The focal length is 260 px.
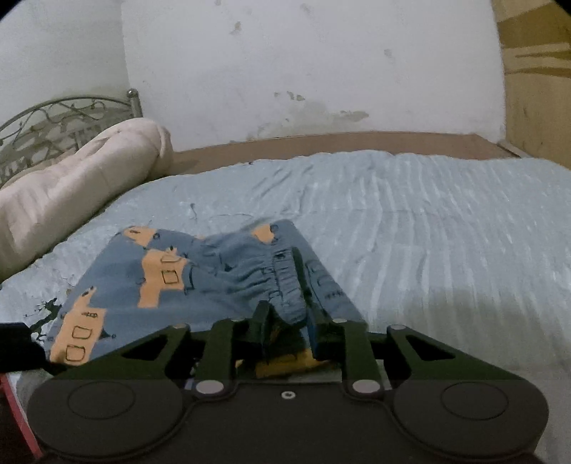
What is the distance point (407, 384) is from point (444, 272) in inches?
6.86

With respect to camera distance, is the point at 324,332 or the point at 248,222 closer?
the point at 324,332

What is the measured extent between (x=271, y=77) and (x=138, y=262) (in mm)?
1398

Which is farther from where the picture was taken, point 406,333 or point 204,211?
point 204,211

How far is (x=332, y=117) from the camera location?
1263mm

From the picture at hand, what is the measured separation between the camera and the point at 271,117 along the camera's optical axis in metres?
1.37

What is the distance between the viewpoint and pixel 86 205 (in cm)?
56.2

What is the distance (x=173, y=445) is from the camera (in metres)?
0.04

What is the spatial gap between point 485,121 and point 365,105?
0.64 m

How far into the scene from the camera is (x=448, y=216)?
27.1 centimetres

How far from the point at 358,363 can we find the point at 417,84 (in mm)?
1386

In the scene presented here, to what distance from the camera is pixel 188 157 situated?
138.6 centimetres

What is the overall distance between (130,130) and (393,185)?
3.084 ft

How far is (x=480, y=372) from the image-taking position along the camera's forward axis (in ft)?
0.17

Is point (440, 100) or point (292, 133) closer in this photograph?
point (440, 100)

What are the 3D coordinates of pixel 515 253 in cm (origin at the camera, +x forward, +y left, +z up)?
(19.2, -22.3, -0.8)

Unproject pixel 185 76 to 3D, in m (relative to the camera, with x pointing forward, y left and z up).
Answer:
(1.373, 0.660, 1.080)

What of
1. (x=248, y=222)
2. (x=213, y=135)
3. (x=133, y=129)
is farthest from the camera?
(x=213, y=135)

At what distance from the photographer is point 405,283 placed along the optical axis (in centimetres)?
19.4

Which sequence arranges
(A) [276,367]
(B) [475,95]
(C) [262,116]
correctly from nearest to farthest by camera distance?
(A) [276,367], (B) [475,95], (C) [262,116]

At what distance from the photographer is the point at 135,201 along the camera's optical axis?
585 mm

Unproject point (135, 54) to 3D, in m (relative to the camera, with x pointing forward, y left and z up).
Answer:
(1.351, 1.137, 1.416)

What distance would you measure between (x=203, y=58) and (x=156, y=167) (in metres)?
0.91
